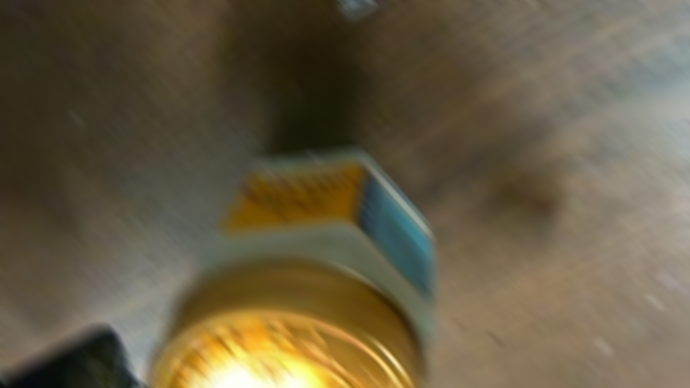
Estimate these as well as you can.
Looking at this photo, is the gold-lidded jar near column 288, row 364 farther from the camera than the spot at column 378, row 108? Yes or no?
no
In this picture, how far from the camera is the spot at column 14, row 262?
14.2 cm
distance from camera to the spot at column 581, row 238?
12.2 cm
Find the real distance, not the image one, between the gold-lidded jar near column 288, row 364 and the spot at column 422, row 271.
3.2 cm
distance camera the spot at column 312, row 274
8.0 cm
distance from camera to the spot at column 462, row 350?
14.0 cm
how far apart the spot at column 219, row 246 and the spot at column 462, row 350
7.6 cm
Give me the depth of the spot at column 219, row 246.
9.1 cm
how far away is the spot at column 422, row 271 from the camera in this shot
10.0 cm
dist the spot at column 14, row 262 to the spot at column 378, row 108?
9.6 cm
